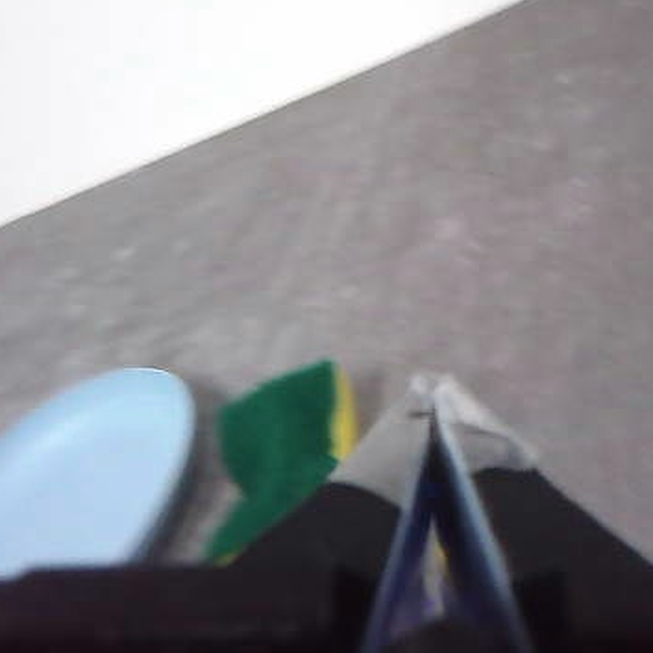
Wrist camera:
With respect to the gripper tips, the lateral displacement of the plate located at (52, 505) is 216 mm left.
The axial distance from the jaws to the plate located at (52, 505) is 275 mm.
In the left-right direction, the cloth located at (461, 420) is displaced from the claw by 4 mm right.
For the jaws to point directly at the plate located at (52, 505), the camera frame direction is down.
